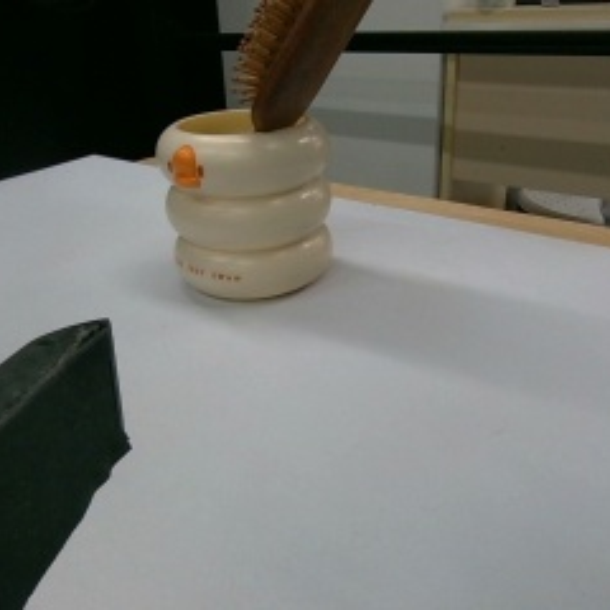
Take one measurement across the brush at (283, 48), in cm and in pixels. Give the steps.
Real size ≈ 4.4 cm
Edges: (251, 30), (326, 73)
Size in the image = √((326 − 251)² + (73 − 30)²) = 86 px
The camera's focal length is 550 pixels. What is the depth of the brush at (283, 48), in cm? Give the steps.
Depth = focal length × real size / size in the image = 550 × 4.4 / 86 = 28.1 cm
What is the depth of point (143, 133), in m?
1.636
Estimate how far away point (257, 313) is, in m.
0.325
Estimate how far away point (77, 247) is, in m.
0.427
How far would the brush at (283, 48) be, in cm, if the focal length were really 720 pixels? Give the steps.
Depth = focal length × real size / size in the image = 720 × 4.4 / 86 = 36.8 cm
